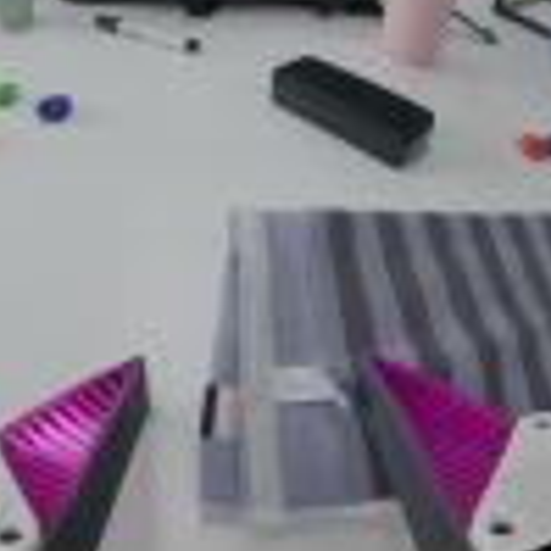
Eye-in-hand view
Q: Ranking the surface at [281, 25] and the surface at [397, 353] by distance from the camera, which comes out farther?
A: surface at [281, 25]
Q: Ranking the surface at [208, 503] and the surface at [403, 125] by distance from the camera, which comes out farther?
A: surface at [403, 125]
Q: Ranking the surface at [36, 13] and the surface at [180, 403] by distance from the camera, which comes out farther?
A: surface at [36, 13]
Q: Depth estimate for the surface at [192, 186], please. I need it in cm.
A: 30.7
Q: The surface at [208, 503] is how far from the surface at [397, 353]? I need it in cm.
A: 11.1
Q: How far off is the surface at [281, 25] from the surface at [192, 186]? I need it in cm.
A: 32.5
Q: how far is it the surface at [180, 403] to the surface at [403, 125]
I need it in cm.
A: 24.1
